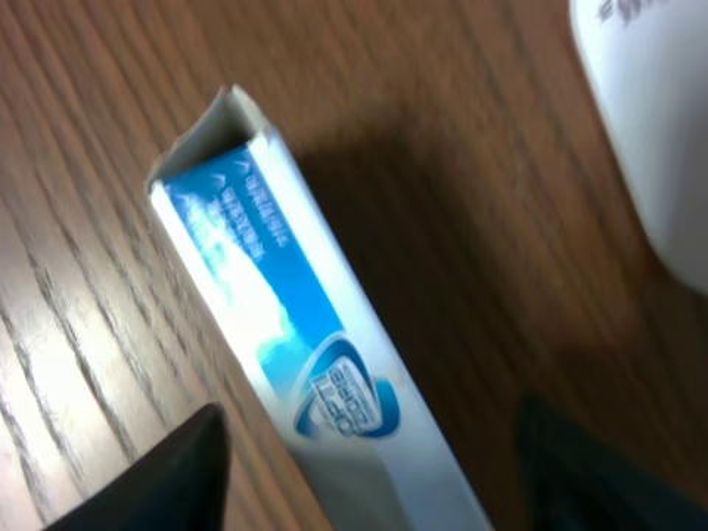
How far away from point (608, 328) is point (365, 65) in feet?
0.311

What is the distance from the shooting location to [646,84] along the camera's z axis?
4.67 inches

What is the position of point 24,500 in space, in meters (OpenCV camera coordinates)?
(-0.087, 0.062, 0.127)

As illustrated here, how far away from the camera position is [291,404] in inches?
2.89

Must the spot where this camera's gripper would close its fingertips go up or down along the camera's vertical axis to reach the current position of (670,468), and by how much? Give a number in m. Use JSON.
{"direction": "down", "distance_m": 0.020}

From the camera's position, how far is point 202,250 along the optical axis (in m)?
0.072

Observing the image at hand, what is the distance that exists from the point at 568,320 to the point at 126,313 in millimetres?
117

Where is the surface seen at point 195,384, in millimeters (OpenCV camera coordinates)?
(-42, 31, 126)

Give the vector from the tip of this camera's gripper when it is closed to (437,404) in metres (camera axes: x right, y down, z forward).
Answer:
(0.021, 0.002, 0.031)

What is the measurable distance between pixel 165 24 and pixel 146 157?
36 mm

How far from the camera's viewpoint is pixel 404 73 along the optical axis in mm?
126

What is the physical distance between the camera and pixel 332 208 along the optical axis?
0.126m

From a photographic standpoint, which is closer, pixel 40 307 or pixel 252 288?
pixel 252 288

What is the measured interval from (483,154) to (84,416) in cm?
12.6

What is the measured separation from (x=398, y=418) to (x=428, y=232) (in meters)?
0.065

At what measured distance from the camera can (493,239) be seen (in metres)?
0.126

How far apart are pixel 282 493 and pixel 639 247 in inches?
4.51

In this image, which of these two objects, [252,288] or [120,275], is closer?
[252,288]

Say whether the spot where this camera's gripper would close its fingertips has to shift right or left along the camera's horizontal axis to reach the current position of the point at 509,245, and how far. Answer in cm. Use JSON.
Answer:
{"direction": "right", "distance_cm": 4.0}

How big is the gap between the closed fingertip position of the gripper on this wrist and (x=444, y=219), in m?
0.060

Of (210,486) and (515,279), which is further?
(515,279)

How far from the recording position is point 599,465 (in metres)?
0.065

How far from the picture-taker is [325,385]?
0.072 m

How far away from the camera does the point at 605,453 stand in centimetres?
6.8

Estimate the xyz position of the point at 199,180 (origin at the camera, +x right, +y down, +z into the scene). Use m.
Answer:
(-0.023, -0.013, 0.072)
